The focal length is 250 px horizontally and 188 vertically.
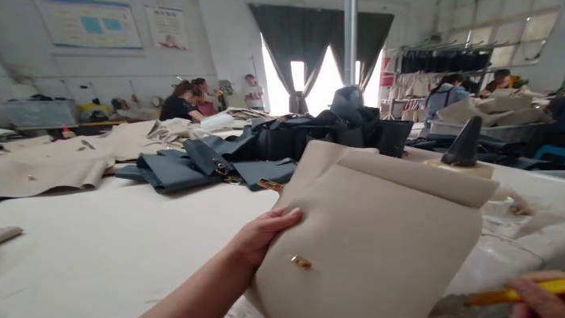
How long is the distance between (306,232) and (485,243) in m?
0.35

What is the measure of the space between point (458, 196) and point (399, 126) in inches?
28.96

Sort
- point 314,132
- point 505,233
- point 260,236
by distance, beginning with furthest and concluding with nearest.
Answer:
point 314,132, point 505,233, point 260,236

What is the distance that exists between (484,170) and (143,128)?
157.3 cm

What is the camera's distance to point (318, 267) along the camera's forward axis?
0.24 meters

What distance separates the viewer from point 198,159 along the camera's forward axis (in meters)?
0.83

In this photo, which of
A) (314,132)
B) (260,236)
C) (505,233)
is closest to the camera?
(260,236)

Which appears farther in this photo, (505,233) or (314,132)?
(314,132)

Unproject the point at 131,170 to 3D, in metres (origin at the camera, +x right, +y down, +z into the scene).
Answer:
(-0.513, 0.061, 0.917)

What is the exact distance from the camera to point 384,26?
8.83m

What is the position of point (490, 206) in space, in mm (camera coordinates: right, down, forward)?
(426, 127, 477)

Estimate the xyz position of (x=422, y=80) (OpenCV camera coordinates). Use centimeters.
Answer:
(296.0, -216.2, 558.6)

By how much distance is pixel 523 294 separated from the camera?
17.3 cm

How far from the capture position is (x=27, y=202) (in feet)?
2.57

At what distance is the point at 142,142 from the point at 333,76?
23.394ft

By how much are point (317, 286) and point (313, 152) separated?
1.034ft

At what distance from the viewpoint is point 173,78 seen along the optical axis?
6457 millimetres

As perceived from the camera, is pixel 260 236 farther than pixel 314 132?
No

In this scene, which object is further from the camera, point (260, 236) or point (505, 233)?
point (505, 233)

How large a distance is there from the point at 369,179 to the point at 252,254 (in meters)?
0.20

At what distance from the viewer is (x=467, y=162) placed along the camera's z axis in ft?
1.77

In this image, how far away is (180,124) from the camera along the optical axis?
229.1 cm

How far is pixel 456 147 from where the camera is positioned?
551 millimetres
